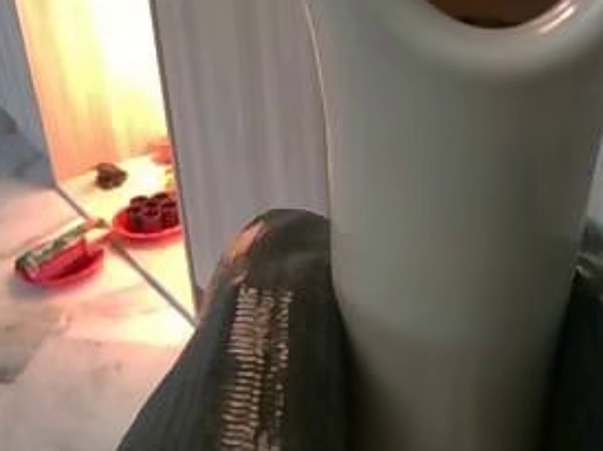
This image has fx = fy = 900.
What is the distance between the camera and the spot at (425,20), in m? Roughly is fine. It's roughly 0.06 m from the lens.
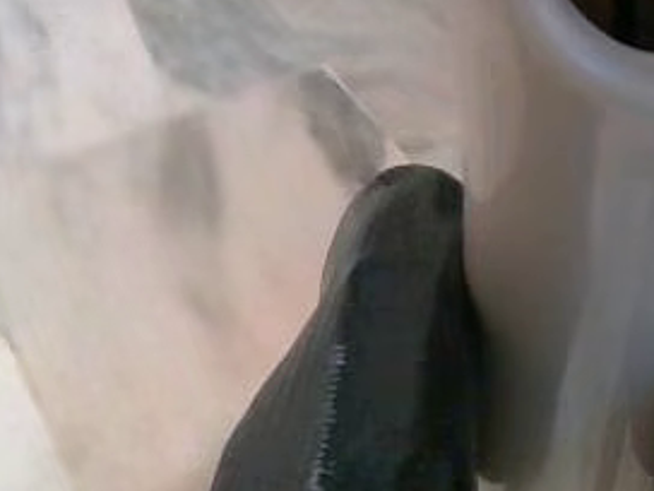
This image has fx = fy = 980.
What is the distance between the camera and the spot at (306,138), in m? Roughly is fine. It's roughly 0.99 m from the lens.
